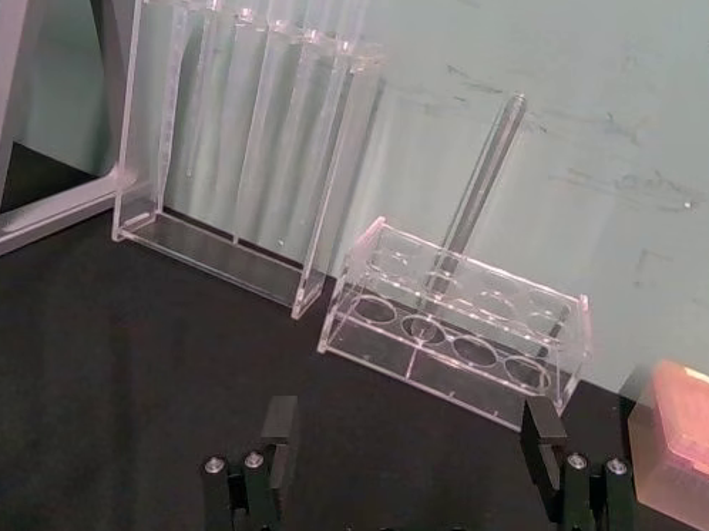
depth reading for the point at (x=434, y=133)	39 cm.
nearer the camera, the point at (x=56, y=524) or the point at (x=204, y=353)	The point at (x=56, y=524).
the point at (x=578, y=170) camera distance	36 cm.
the point at (x=380, y=456) distance from viewpoint	31 cm.
